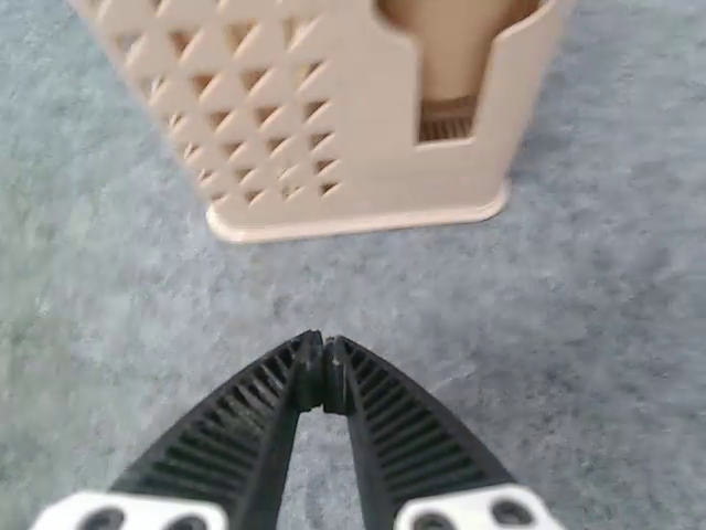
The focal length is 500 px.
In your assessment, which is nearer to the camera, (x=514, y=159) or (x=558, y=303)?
(x=558, y=303)

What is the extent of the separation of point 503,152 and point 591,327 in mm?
83

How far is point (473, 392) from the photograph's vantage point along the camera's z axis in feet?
0.662

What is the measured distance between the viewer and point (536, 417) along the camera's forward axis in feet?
0.644

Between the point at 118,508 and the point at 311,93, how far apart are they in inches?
5.07

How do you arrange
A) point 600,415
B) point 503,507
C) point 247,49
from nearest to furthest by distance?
point 503,507
point 247,49
point 600,415

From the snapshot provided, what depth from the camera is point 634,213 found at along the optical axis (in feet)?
0.776

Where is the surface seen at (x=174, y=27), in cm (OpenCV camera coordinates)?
(-5.2, -6.5, 13.7)

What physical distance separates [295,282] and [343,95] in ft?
0.310

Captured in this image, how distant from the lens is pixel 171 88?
157 millimetres

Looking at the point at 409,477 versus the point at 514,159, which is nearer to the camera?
the point at 409,477

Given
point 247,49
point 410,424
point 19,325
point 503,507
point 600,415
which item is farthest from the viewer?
point 19,325

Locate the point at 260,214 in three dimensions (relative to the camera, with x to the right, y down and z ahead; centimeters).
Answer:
(-4.7, -2.3, 22.6)

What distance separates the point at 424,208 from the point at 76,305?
0.165 metres

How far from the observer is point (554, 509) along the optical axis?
0.182 m

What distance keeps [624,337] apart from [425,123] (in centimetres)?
12.3

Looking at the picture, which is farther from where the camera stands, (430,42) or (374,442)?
(430,42)

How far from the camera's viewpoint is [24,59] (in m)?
0.313

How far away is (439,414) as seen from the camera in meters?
0.098

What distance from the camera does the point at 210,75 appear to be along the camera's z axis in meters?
0.155

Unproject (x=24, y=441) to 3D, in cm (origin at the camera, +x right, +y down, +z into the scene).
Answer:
(-13.7, 7.1, 20.0)

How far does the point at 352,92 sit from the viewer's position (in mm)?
163

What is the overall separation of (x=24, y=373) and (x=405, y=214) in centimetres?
18.1
